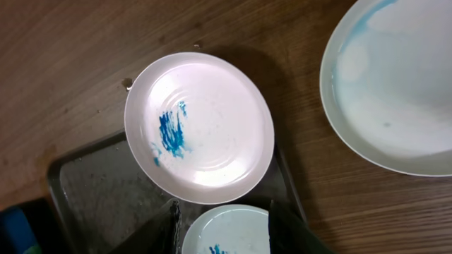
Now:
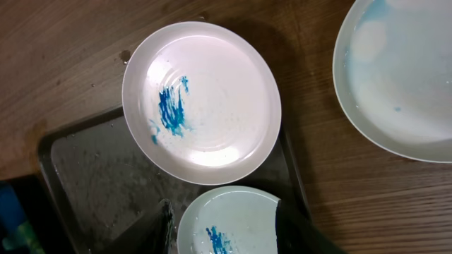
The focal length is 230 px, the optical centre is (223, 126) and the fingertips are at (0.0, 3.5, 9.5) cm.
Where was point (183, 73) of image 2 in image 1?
[180, 98]
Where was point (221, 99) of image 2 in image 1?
[217, 121]
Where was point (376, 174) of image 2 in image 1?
[371, 189]
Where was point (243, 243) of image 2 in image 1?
out of view
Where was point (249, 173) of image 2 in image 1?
[248, 191]
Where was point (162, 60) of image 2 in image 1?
[161, 87]
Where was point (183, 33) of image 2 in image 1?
[179, 62]
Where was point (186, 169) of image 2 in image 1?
[188, 189]
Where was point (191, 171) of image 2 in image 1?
[192, 191]
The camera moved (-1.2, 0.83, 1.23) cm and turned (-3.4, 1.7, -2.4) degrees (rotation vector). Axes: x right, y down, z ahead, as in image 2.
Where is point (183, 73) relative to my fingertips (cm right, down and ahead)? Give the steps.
In image 1: (180, 98)
Lens distortion: small
With the camera's turn undone = (180, 98) rotated by (3.4, -1.7, 2.4) degrees = (174, 82)
Shift in x = 174 - 183 = -9 px, too small to triangulate
Depth by eye ≈ 25.8 cm
Right of the camera = (x - centre x) * depth / focal length = (183 - 223) * 25.8 / 230 = -4.5 cm
Down from the camera = (y - centre y) * depth / focal length = (73 - 126) * 25.8 / 230 = -5.9 cm
From the fingertips = (right, down, depth) - fingertips = (-4.5, -5.9, 25.8) - (0.0, 3.5, 9.5) = (-4.5, -9.4, 16.3) cm
Between the fingers? no
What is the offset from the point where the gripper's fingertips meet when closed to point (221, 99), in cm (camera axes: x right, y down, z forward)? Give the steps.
In image 1: (217, 121)
Lens distortion: small
With the camera's turn undone = (217, 121) rotated by (3.4, -1.7, 2.4) degrees = (211, 107)
Shift in x = 211 - 221 = -10 px
Pixels from centre = 211 - 223 = -12 px
Depth = (focal length * move right - pixels from centre * move ahead) / shift = (230 * (-1.2) - (-12) * 1.23) / (-10) = (-276 - (-14.76)) / (-10) = -261.24 / (-10) = 26.1 cm
Right of the camera = (x - centre x) * depth / focal length = (221 - 223) * 26.1 / 230 = -0.2 cm
Down from the camera = (y - centre y) * depth / focal length = (99 - 126) * 26.1 / 230 = -3.1 cm
From the fingertips = (right, down, depth) - fingertips = (-0.2, -3.1, 26.1) - (0.0, 3.5, 9.5) = (-0.2, -6.6, 16.6) cm
Between the fingers? no
